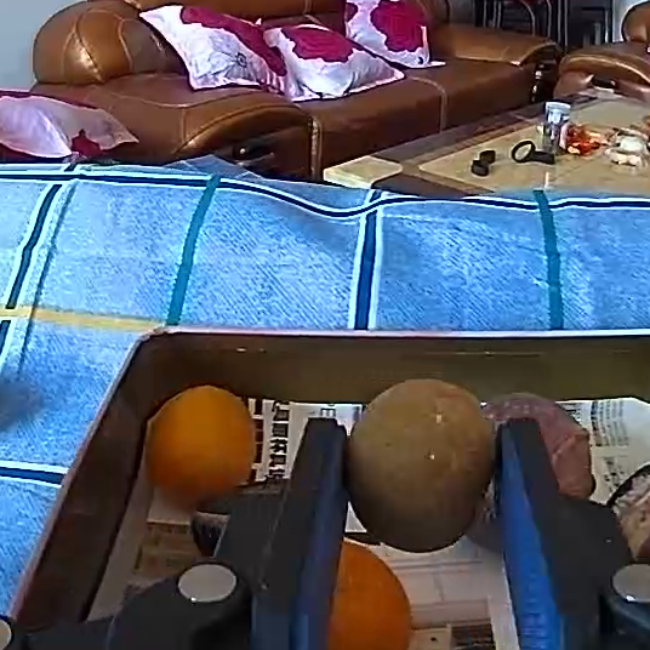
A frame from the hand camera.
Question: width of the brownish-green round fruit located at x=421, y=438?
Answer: Around 2.2 cm.

